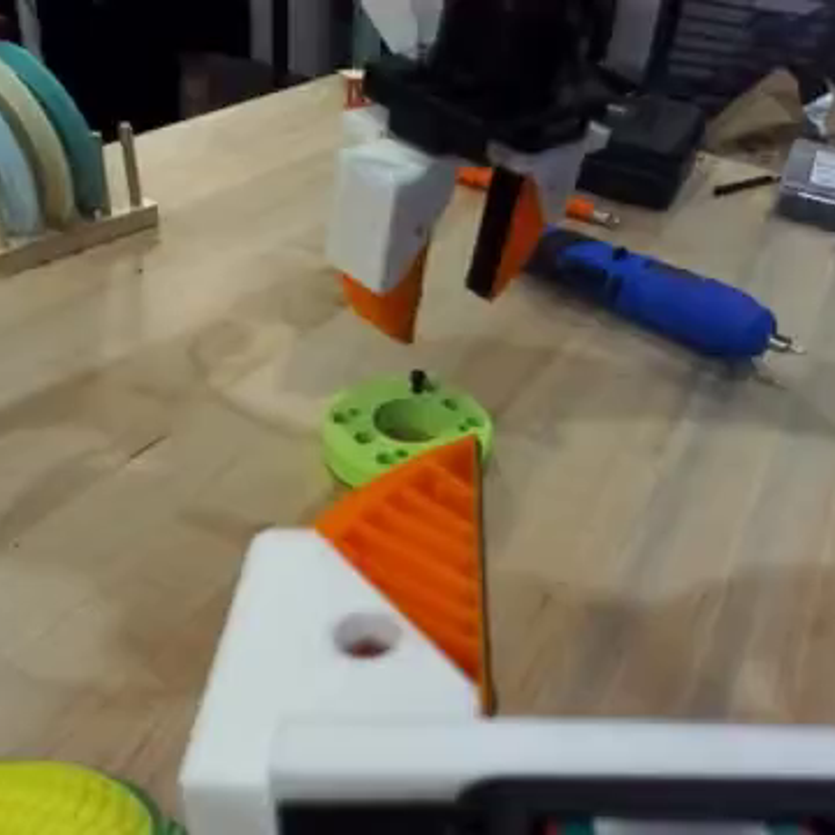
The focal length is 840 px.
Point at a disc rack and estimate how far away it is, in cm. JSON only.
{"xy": [77, 237], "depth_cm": 56.9}
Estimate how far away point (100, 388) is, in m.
0.46
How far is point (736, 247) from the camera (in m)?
0.73
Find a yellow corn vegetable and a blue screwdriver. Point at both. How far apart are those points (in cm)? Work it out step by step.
Yellow corn vegetable: at (22, 801), depth: about 24.7 cm
Blue screwdriver: at (657, 291), depth: about 56.4 cm
Difference across the image: about 32.4 cm
Depth difference = 56.4 - 24.7 = 31.7 cm
Total distance = sqrt(difference across the image^2 + depth difference^2) = sqrt(32.4^2 + 31.7^2) = 45.3 cm
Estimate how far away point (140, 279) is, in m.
0.56
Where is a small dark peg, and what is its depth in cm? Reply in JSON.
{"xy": [418, 381], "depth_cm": 45.5}
